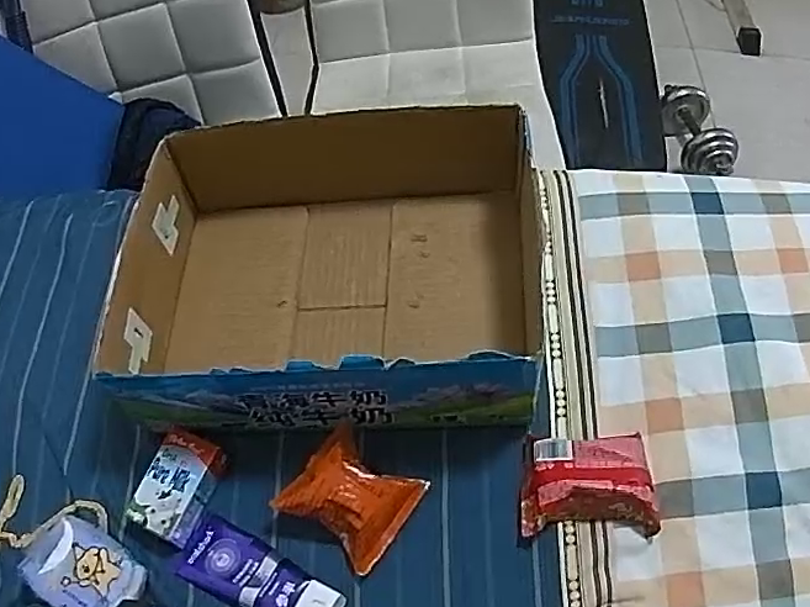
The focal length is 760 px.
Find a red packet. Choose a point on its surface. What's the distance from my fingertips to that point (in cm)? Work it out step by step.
Where the fingertips would meet: at (499, 601), depth ≈ 12.9 cm
Red packet: at (587, 487), depth ≈ 54.8 cm
Ahead = object depth - fingertip depth = 54.8 - 12.9 = 41.9 cm
Right of the fingertips ≈ 6.8 cm
Down from the fingertips ≈ 3.3 cm
Straight-line distance = √(ahead² + right² + down²) = √(41.9² + 6.8² + 3.3²) = 42.6 cm
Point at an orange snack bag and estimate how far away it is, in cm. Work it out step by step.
Location: (350, 497)
Edges: (306, 462), (398, 533)
Apparent size = √((398 - 306)² + (533 - 462)²) = 116 px
Physical size ≈ 8.7 cm
Depth = focal length × physical size / apparent size = 760 × 8.7 / 116 = 57.0 cm
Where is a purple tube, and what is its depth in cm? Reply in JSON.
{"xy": [260, 584], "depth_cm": 53.6}
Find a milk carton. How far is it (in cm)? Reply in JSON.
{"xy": [174, 487], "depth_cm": 55.8}
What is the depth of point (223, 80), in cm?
111.4
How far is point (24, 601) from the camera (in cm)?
53.1
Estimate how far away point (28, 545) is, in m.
0.56
